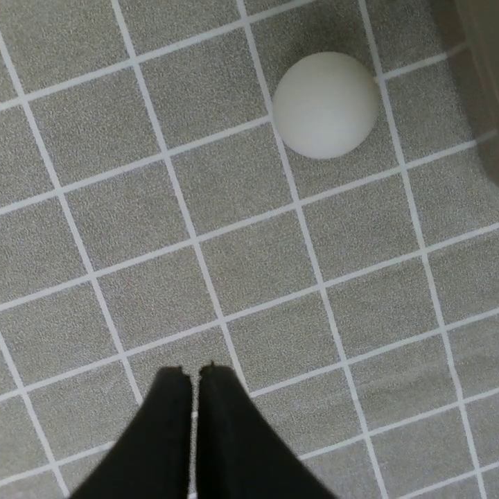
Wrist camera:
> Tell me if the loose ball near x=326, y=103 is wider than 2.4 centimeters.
Yes.
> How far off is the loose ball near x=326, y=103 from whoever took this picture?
Roughly 23.2 centimeters.
